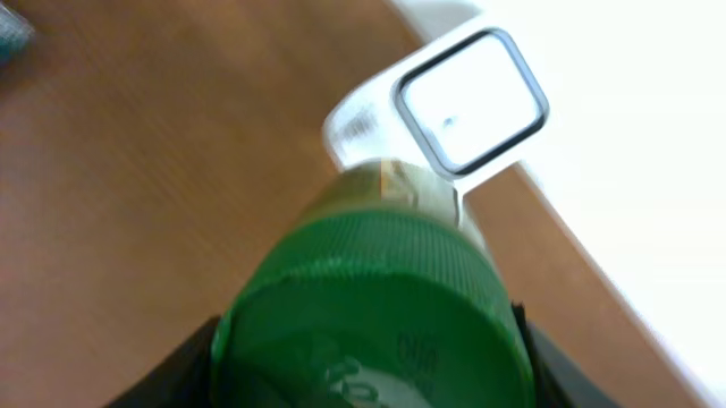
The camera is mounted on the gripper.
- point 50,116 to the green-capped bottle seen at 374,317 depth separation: 15cm.
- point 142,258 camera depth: 22cm.
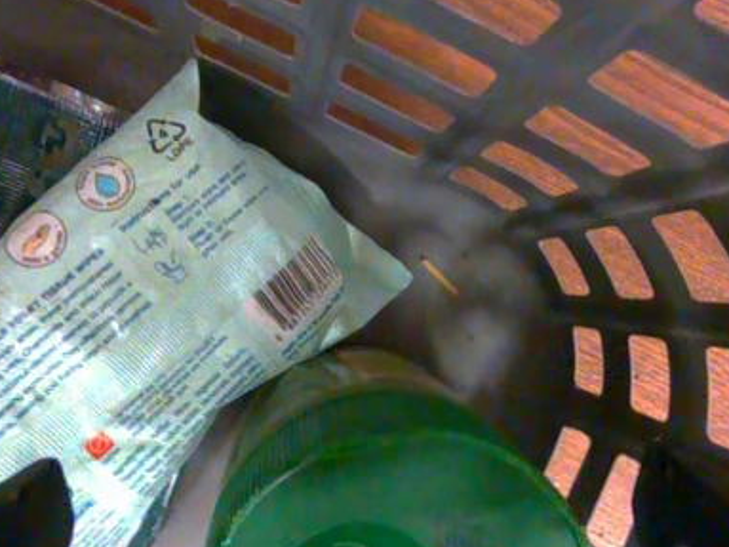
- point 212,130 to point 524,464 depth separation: 5cm.
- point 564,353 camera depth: 17cm.
